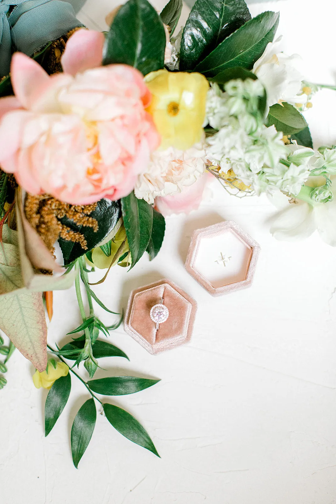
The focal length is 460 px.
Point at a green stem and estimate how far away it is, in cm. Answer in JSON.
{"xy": [82, 306], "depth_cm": 39.9}
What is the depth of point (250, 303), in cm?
42.4
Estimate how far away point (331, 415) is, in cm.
42.1
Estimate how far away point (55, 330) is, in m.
0.43
